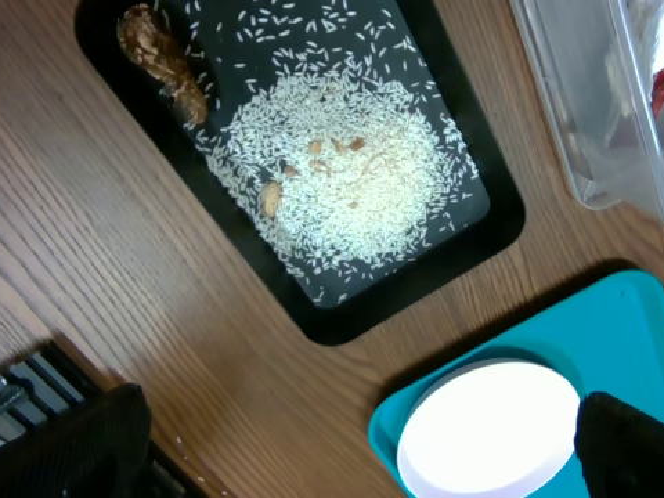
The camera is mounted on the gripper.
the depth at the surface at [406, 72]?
It's roughly 0.305 metres from the lens.

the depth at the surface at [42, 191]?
It's roughly 0.316 metres from the lens.

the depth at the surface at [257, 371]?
It's roughly 0.390 metres from the lens.

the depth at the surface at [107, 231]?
It's roughly 0.331 metres from the lens.

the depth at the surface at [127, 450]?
It's roughly 0.090 metres from the lens.

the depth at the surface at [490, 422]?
It's roughly 0.435 metres from the lens.

